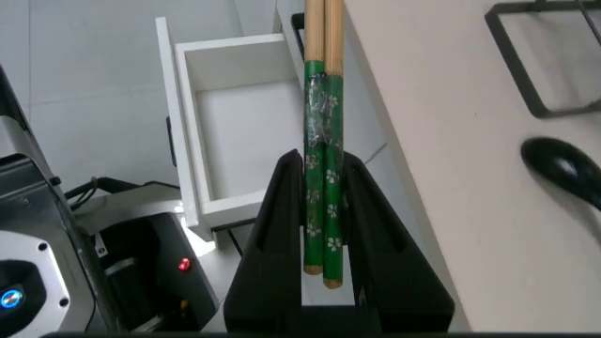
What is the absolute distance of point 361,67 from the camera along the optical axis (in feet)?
0.868

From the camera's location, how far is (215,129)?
67.1 centimetres

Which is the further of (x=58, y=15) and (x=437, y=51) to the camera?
(x=58, y=15)

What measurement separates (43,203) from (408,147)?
37.6 cm

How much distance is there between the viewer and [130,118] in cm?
103.2

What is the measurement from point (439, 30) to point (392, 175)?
144 mm

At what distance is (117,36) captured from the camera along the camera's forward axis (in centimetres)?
112.8

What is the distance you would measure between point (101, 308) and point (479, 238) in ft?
1.173

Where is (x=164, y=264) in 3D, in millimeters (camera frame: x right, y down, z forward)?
(-308, 218, 703)

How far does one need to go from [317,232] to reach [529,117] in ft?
0.863

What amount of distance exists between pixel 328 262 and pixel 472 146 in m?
0.196

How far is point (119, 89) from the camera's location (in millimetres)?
1061

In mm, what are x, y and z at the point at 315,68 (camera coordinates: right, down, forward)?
(7, -38, 111)

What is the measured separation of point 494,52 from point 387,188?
0.544 feet

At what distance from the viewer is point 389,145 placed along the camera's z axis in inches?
9.57

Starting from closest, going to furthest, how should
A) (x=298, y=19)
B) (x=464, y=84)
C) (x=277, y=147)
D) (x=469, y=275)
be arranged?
(x=469, y=275) → (x=464, y=84) → (x=298, y=19) → (x=277, y=147)

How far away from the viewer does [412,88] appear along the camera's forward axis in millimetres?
252

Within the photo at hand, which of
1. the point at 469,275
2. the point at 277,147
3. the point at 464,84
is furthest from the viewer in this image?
the point at 277,147

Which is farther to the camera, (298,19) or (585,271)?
(298,19)

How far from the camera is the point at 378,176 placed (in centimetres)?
30.8

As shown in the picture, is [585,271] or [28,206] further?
[28,206]

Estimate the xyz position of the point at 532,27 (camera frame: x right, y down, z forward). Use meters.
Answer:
(0.241, -0.147, 0.302)

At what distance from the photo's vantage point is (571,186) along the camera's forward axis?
0.737ft
